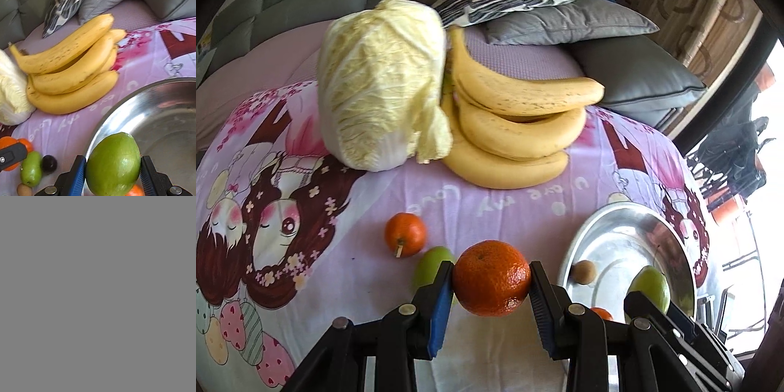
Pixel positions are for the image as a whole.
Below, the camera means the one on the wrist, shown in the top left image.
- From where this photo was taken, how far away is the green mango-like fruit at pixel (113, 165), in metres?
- 0.103 metres
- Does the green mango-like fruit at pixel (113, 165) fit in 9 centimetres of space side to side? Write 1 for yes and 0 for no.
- 1
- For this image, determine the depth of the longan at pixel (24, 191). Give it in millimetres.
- 205 millimetres
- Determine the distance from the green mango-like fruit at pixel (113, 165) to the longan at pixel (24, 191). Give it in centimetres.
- 18.7 centimetres
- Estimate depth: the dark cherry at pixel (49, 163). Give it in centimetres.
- 21.7 centimetres
